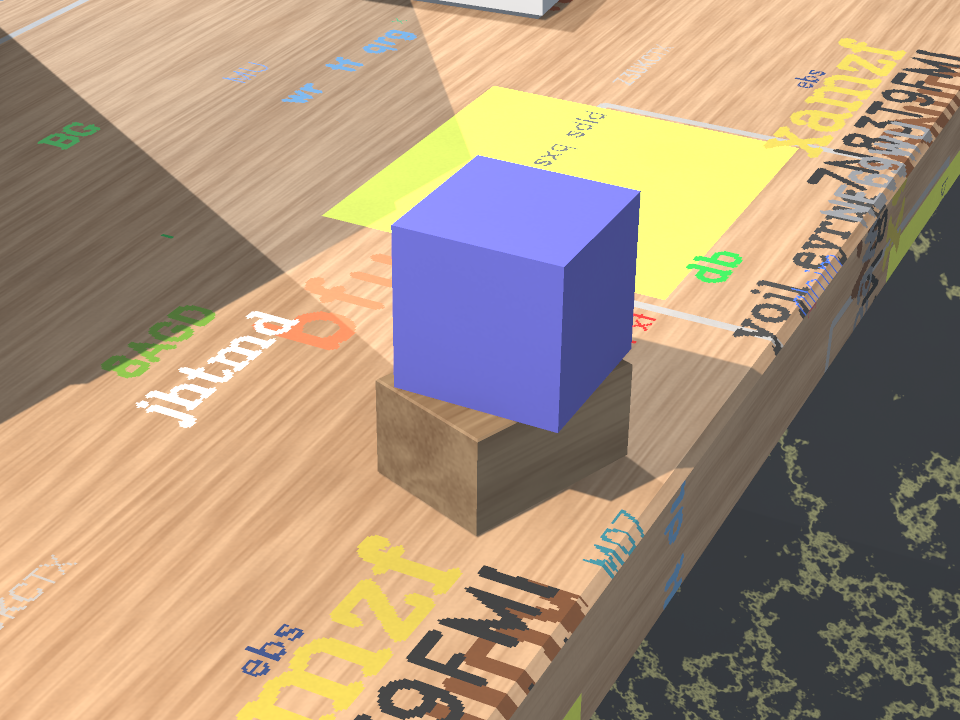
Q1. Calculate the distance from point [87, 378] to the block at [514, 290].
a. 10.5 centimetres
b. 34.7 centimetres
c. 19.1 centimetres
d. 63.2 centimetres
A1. a. 10.5 centimetres

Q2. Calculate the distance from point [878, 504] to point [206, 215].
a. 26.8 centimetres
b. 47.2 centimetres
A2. b. 47.2 centimetres

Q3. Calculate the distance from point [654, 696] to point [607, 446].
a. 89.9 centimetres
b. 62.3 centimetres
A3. b. 62.3 centimetres

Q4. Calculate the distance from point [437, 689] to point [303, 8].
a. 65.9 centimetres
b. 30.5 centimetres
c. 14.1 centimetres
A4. b. 30.5 centimetres

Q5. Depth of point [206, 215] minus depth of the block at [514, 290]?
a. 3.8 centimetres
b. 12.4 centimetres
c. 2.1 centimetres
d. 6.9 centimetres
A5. b. 12.4 centimetres

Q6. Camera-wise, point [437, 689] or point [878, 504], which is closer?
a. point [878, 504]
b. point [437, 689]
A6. b. point [437, 689]

